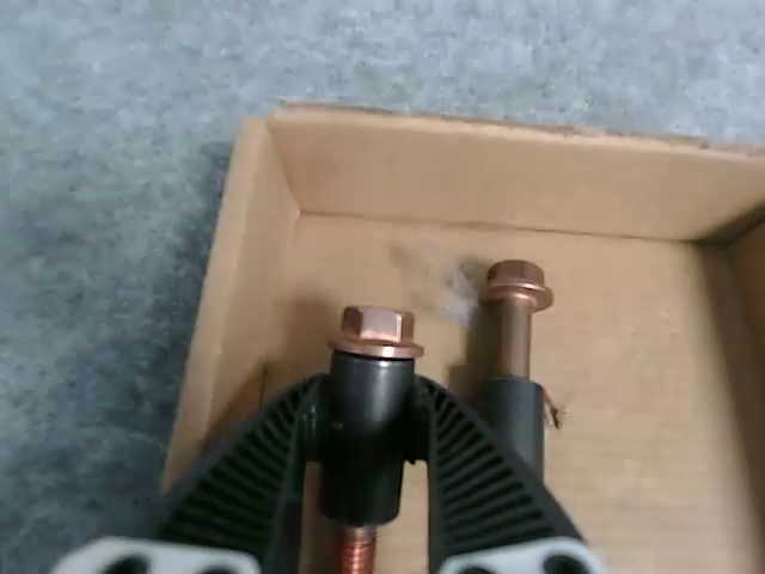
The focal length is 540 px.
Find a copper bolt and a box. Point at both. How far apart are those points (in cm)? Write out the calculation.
Copper bolt: pixel (373, 331), depth ≈ 11.5 cm
Box: pixel (643, 232), depth ≈ 17.4 cm
Offset in the image plane ≈ 8.9 cm
Depth offset = 17.4 − 11.5 = 5.9 cm
Distance = √(offset in the image plane² + depth offset²) = √(8.9² + 5.9²) = 10.7 cm
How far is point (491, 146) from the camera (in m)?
0.140
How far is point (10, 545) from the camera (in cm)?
12.6
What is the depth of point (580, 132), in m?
0.138
